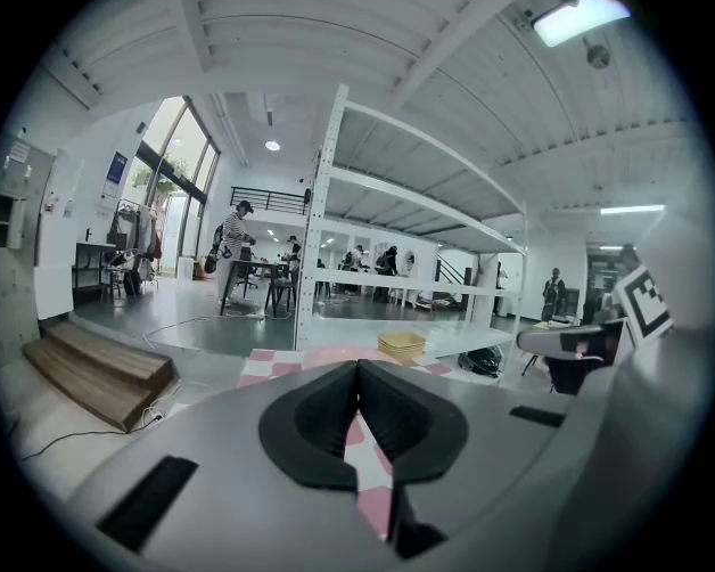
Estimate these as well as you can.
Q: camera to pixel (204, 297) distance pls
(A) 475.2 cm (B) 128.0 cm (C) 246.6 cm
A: (C) 246.6 cm
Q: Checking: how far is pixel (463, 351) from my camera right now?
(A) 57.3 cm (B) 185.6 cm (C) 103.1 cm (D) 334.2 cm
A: (C) 103.1 cm
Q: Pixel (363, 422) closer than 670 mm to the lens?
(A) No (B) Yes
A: (B) Yes
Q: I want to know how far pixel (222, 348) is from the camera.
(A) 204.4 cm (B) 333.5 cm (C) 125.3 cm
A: (C) 125.3 cm
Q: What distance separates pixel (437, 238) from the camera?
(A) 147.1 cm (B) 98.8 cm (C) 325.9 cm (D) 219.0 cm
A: (A) 147.1 cm
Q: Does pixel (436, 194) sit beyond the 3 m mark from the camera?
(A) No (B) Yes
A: (A) No
